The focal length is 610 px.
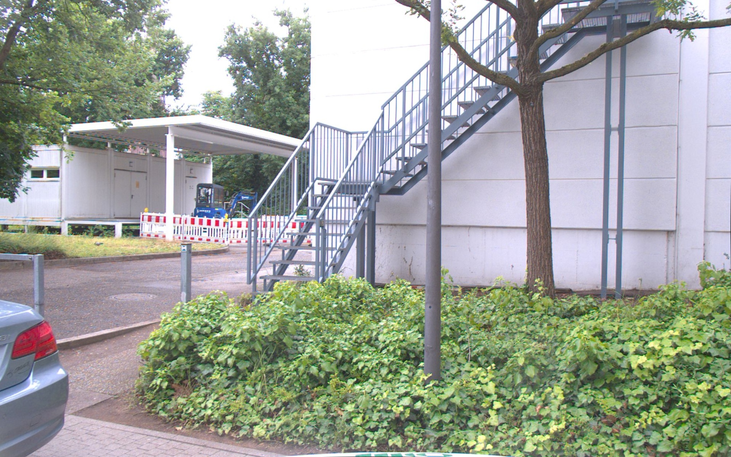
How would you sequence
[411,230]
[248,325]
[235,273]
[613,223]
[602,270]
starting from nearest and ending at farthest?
[248,325] → [613,223] → [602,270] → [411,230] → [235,273]

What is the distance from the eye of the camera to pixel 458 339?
15.6 ft

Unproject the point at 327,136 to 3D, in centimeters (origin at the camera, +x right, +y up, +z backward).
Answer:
(-83, 157, -1151)

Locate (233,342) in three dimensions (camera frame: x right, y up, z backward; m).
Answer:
(-1.08, -0.88, -4.82)

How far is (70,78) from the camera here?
13786 millimetres

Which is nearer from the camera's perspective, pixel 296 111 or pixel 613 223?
pixel 613 223

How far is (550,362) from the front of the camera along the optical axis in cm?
396

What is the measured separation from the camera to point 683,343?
11.7 ft

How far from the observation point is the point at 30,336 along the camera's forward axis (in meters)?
3.05

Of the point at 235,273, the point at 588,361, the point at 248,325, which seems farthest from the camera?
the point at 235,273

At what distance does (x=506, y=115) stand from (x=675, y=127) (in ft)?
8.43

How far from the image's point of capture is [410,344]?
463 cm

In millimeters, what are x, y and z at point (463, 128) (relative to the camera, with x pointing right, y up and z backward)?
(1576, 1575, -10513)

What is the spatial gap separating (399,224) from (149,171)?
22984 mm

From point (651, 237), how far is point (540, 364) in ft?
20.9

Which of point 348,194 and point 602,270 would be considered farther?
point 348,194

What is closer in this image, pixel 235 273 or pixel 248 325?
pixel 248 325

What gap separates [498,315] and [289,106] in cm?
3398

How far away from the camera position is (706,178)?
9.26 m

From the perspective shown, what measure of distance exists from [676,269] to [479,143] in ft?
11.8

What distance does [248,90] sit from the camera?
37616 millimetres

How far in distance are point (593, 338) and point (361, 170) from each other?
7904mm

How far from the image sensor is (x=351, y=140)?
11290 mm
